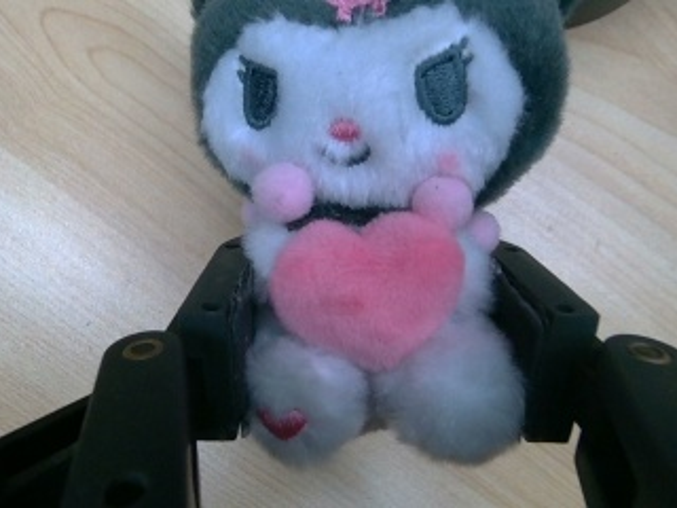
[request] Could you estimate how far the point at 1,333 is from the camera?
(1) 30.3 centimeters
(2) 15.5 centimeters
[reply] 2
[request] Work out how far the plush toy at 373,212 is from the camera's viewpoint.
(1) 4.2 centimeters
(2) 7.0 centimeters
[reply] 2
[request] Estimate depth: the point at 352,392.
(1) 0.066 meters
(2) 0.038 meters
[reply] 1
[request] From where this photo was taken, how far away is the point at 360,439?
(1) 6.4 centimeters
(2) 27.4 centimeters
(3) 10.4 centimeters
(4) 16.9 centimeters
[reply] 4
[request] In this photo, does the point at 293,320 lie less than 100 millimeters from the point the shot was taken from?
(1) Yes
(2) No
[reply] 1
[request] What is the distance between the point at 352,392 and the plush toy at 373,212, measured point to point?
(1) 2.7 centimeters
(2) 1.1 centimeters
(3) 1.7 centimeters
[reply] 1
